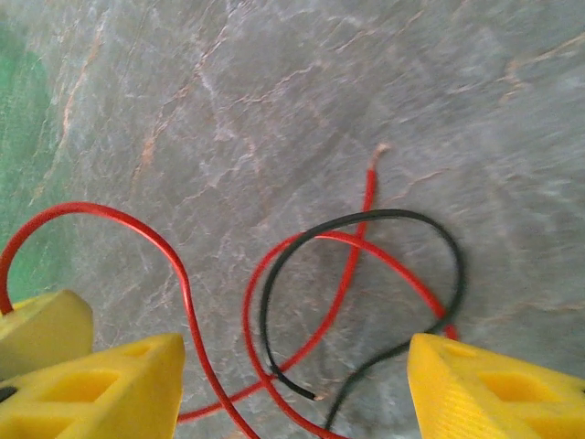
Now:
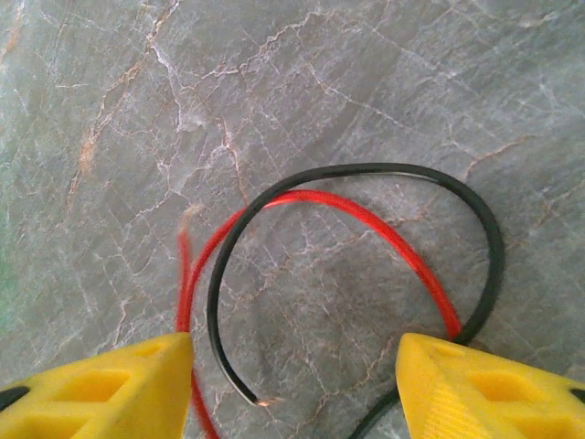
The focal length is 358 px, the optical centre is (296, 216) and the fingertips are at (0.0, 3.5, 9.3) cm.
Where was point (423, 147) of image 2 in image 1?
[380, 169]
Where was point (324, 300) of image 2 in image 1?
[310, 270]
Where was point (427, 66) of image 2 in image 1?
[386, 112]
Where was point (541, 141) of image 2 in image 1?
[453, 172]
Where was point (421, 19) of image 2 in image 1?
[386, 79]
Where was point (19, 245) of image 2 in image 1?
[94, 216]
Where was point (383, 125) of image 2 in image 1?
[356, 151]
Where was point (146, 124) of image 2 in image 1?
[193, 133]
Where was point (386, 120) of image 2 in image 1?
[358, 147]
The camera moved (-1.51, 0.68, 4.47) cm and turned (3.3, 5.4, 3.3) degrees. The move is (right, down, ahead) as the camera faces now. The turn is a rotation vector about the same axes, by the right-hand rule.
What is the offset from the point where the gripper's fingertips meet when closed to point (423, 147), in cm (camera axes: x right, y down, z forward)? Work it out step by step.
Same point in image 1: (380, 169)
Lens distortion: small
Without the rotation = (380, 169) rotated by (-3.3, -5.4, -3.3) degrees = (343, 187)
Parallax in x = 343 - 423 = -80 px
Pixels from centre = 343 - 296 = 47 px
Depth = (focal length * move right - pixels from centre * move ahead) / parallax = (358 * (-1.51) - 47 * 4.47) / (-80) = (-540.58 - 210.09) / (-80) = -750.67 / (-80) = 9.4 cm
Right of the camera = (x - centre x) * depth / focal length = (423 - 296) * 9.4 / 358 = 3.3 cm
Down from the camera = (y - centre y) * depth / focal length = (147 - 216) * 9.4 / 358 = -1.8 cm
Offset = (right, down, depth) - fingertips = (3.3, -1.8, 9.4) - (0.0, 3.5, 9.3) = (3.3, -5.3, 0.1) cm
Between the fingers? no
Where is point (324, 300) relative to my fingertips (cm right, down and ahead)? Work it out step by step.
Same point in image 1: (310, 270)
Lens distortion: small
Without the rotation = (310, 270) rotated by (-3.3, -5.4, -3.3) degrees = (280, 291)
Parallax in x = 280 - 324 = -44 px
Pixels from centre = 280 - 296 = -16 px
Depth = (focal length * move right - pixels from centre * move ahead) / parallax = (358 * (-1.51) - (-16) * 4.47) / (-44) = (-540.58 - (-71.52)) / (-44) = -469.06 / (-44) = 10.7 cm
Right of the camera = (x - centre x) * depth / focal length = (324 - 296) * 10.7 / 358 = 0.8 cm
Down from the camera = (y - centre y) * depth / focal length = (300 - 216) * 10.7 / 358 = 2.5 cm
Offset = (right, down, depth) - fingertips = (0.8, 2.5, 10.7) - (0.0, 3.5, 9.3) = (0.8, -1.0, 1.4) cm
Between the fingers? no
